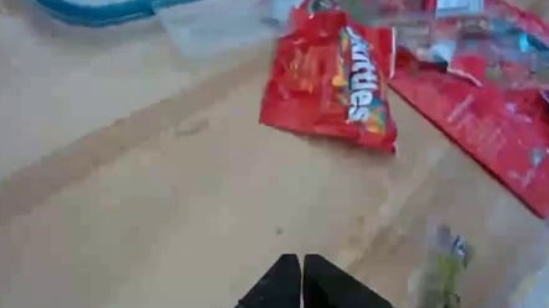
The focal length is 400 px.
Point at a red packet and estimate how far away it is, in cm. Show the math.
Pixel: (325, 97)
Edge pixels: (274, 62), (385, 86)
Size in the image = sqrt((385 - 274)^2 + (86 - 62)^2) = 114 px
Actual size: about 6.3 cm
Distance = focal length * actual size / size in the image = 400 * 6.3 / 114 = 22.1 cm
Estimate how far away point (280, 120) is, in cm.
20.7
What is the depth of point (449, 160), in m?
0.241
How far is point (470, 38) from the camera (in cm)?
28.4
